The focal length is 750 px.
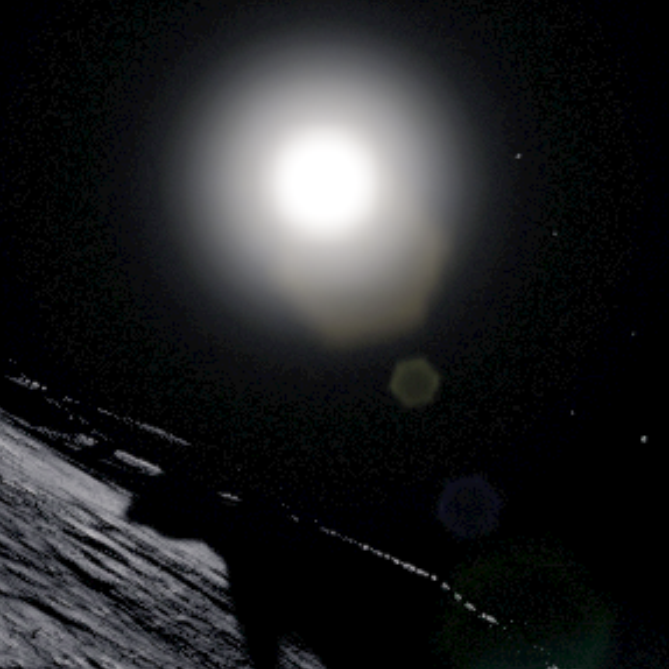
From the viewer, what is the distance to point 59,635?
36.0 ft

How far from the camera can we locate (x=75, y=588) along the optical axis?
13.8 m

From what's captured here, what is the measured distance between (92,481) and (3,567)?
16.9 m

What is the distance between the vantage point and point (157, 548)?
884 inches

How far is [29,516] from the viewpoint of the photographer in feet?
57.6

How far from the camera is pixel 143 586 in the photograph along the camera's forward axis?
16755 millimetres

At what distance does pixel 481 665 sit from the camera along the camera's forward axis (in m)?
31.2

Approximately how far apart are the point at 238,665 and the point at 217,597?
18.9ft

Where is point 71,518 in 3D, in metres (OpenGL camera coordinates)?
(-6.67, -4.99, -19.96)

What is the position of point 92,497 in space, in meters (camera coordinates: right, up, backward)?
(-7.78, -5.65, -25.36)

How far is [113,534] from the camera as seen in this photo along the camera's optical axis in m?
20.9

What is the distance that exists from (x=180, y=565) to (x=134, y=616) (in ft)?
26.6

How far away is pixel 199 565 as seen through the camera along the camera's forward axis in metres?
23.6

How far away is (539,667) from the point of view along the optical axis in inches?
1393

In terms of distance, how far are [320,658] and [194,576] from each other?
4.36m

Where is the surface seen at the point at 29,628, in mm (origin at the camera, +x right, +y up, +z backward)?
(-4190, -4211, -10630)
